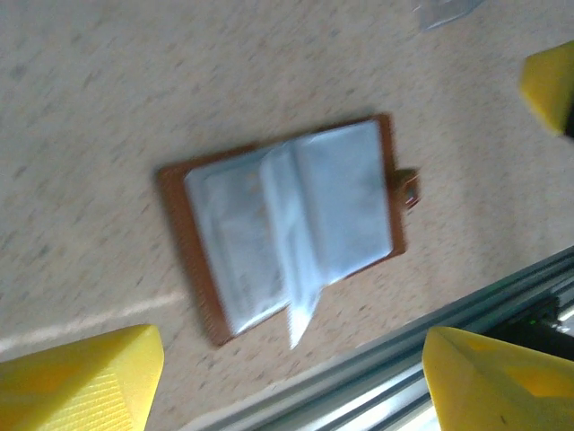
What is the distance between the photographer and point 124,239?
6.71 inches

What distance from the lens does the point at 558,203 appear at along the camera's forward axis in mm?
432

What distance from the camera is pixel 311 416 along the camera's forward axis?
254 mm

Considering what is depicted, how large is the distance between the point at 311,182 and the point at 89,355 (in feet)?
0.514

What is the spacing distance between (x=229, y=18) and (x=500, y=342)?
0.607 ft

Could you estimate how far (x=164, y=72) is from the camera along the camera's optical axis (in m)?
0.169

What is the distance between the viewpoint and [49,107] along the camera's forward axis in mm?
147

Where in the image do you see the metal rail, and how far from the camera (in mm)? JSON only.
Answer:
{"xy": [466, 314], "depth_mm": 354}

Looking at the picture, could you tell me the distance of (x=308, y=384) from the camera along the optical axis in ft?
0.818

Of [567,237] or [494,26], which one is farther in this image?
[567,237]

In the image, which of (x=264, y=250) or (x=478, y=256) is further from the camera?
(x=478, y=256)

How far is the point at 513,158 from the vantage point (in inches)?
14.05

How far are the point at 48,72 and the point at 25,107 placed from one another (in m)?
0.018

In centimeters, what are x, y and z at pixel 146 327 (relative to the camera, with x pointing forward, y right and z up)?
(8.6, -3.5, -2.8)

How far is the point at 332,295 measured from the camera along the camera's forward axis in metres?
0.249

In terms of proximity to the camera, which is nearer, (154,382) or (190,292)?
(154,382)

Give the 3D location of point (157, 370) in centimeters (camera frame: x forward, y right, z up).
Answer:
(9.1, -3.4, -4.1)

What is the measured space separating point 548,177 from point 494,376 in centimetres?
44.3
